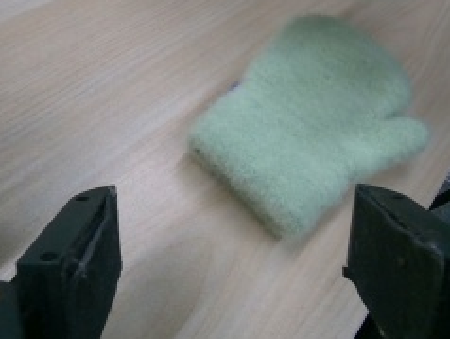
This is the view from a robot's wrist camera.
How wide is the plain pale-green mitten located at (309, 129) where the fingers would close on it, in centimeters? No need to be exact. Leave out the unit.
7
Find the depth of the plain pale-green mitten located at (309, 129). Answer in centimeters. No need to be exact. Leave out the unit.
16
